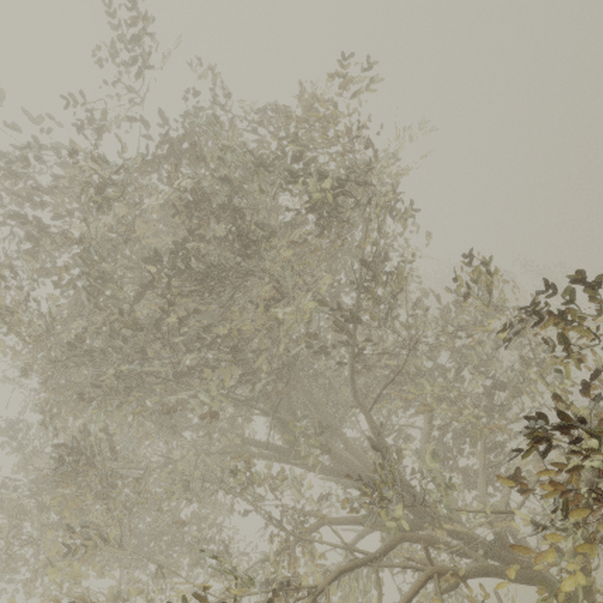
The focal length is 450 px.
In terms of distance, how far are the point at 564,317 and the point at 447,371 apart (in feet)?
16.5

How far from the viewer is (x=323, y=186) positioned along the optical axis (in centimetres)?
541

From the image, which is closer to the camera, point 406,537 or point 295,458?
point 406,537

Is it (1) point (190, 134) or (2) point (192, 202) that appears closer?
(2) point (192, 202)

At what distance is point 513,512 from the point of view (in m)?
5.53

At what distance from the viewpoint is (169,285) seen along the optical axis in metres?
5.53

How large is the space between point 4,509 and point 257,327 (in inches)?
244

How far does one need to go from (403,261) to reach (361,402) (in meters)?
2.18

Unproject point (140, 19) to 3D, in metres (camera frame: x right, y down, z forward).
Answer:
(-2.22, -3.76, 6.43)

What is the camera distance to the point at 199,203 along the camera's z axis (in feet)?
18.8

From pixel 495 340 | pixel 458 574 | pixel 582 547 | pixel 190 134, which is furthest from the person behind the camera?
pixel 495 340

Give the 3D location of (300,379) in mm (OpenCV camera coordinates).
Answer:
(-49, 1570, 8833)

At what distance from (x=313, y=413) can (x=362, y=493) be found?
3234 mm

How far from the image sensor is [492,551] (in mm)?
6432

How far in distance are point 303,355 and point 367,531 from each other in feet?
11.4

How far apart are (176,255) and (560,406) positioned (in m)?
4.49

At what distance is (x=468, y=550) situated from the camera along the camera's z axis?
5.96m

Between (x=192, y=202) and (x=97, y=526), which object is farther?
(x=192, y=202)

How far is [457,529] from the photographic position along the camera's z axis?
648cm

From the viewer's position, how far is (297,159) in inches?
242

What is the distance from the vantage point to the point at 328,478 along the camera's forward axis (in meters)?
8.71

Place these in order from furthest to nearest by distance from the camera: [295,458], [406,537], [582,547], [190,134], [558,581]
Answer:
[295,458] > [190,134] > [406,537] > [558,581] > [582,547]

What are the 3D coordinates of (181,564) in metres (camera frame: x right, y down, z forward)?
(-2.23, 4.85, 7.61)
